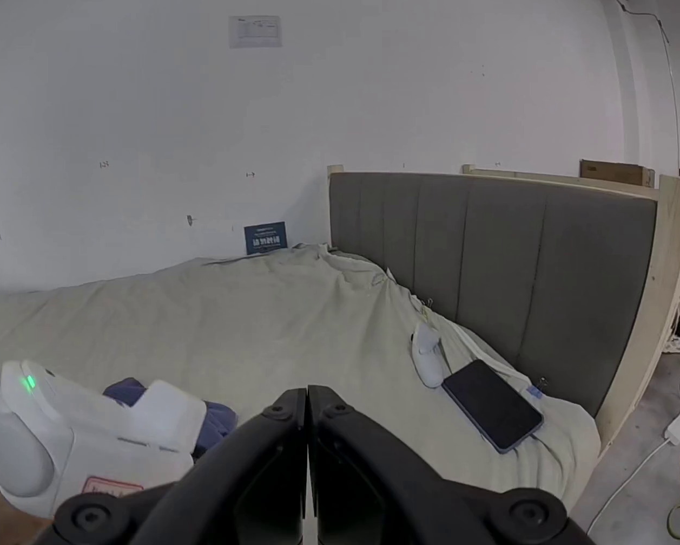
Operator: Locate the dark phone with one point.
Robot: [494, 406]
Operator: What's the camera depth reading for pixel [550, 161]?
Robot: 190.8 cm
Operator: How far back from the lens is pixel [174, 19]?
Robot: 84.0 cm
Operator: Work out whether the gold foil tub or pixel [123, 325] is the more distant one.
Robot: I can't answer that: there isn't a gold foil tub in the photo.
